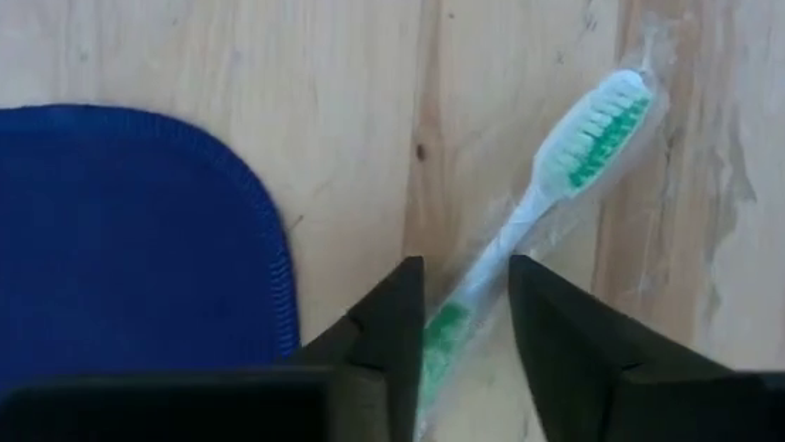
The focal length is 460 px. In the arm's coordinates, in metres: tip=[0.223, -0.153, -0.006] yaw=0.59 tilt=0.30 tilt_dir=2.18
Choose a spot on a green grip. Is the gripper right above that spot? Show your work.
Green grip: pixel (444, 335)
Where the gripper would land: (464, 271)
Gap right in the picture ≈ -0.005 m
Gap up in the picture ≈ -0.015 m
Picture right, in the arm's axes = (cos(yaw), sin(yaw)) = (cos(0.59), sin(0.59)) = (0.831, 0.556)
Picture up, in the arm's axes = (-sin(yaw), cos(yaw)) = (-0.556, 0.831)
Move = gap right × picture right + gap up × picture up = -0.005 × (0.831, 0.556) + (-0.015) × (-0.556, 0.831) = (0.004, -0.015) m
Target = tip + move = (0.223, -0.153) + (0.004, -0.015) = (0.227, -0.168) m
Distance to move = √(0.004² + (-0.015)²) = 0.016 m
Lined up (within 0.02 m)? 0.016 < 0.02, so yes
